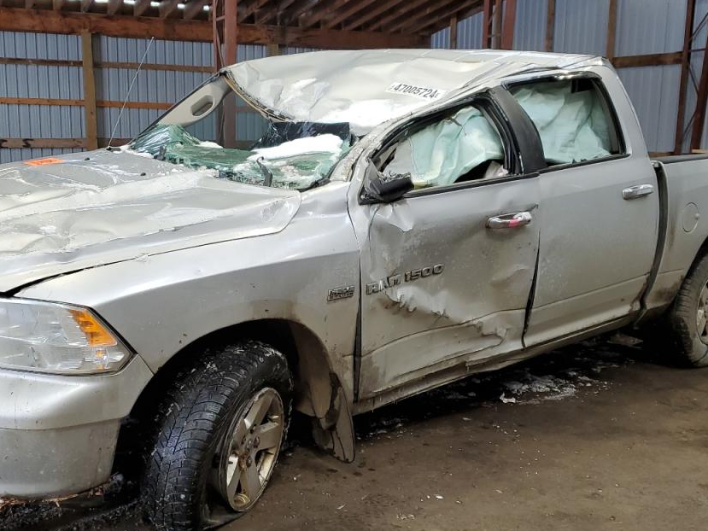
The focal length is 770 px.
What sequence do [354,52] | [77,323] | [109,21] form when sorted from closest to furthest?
[77,323]
[354,52]
[109,21]

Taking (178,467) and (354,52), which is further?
(354,52)

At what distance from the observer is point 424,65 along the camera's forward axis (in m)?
3.81

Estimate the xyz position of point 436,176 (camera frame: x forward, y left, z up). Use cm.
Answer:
(344, -36, 39)

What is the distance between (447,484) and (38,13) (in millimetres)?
12866

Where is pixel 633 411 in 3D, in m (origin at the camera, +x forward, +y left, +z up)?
(4.29, -1.54, -0.81)

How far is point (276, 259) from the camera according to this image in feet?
8.87

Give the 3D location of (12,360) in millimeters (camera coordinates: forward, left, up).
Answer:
(2268, 1037, -289)

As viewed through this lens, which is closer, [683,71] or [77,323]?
[77,323]

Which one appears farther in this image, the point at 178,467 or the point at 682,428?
the point at 682,428

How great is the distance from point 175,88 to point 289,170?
12314 millimetres

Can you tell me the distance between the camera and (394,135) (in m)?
3.27

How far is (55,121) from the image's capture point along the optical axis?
45.3ft

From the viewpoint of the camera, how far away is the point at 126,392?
237 centimetres

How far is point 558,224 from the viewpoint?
373 cm

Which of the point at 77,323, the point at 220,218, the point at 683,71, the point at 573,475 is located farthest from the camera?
the point at 683,71

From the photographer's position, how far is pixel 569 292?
12.8 ft

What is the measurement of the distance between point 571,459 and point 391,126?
176 cm

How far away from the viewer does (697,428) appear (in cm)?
408

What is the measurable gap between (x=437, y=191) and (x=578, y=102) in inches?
54.7

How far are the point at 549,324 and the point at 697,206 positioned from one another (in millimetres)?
1349

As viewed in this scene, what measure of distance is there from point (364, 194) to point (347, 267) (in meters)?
0.31

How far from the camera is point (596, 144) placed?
13.7 feet
